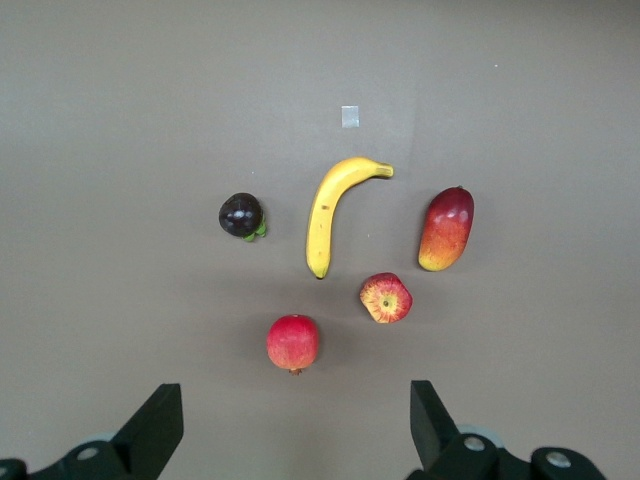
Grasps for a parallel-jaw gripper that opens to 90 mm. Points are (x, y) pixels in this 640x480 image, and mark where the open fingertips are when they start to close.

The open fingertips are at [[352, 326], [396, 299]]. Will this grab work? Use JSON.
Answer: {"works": false, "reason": "finger_hits_object"}

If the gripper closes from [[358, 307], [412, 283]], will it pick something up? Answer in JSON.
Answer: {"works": true}

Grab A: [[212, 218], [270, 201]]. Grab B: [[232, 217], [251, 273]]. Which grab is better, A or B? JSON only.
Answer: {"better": "A", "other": "finger_hits_object"}

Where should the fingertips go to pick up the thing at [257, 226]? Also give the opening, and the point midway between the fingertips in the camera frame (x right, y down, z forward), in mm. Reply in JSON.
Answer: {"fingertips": [[234, 187], [251, 245]], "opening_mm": 86, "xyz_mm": [-115, -40, 556]}

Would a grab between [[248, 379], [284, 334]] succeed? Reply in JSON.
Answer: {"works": false, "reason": "finger_hits_object"}

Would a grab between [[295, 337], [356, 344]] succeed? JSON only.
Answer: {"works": false, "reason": "finger_hits_object"}

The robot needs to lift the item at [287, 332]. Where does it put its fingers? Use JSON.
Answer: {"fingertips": [[263, 332], [322, 349]]}

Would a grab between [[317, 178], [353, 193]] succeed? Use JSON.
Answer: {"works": true}

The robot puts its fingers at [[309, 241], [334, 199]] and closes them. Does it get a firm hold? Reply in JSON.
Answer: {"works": false, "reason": "too_narrow"}

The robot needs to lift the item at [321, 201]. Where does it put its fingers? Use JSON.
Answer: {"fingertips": [[308, 194], [341, 216]]}

